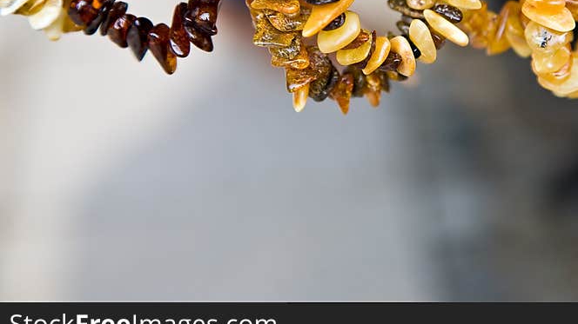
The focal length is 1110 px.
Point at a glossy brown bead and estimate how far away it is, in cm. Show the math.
Position in the image: (162, 48)
Endpoints: (155, 25), (171, 73)
Apparent size = √((171 - 155)² + (73 - 25)²) = 51 px
Real size ≈ 1.1 cm
Distance = focal length × real size / apparent size = 1110 × 1.1 / 51 = 23.9 cm
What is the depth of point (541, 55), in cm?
23.4
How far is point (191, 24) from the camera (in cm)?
22.9
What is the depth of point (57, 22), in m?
0.24
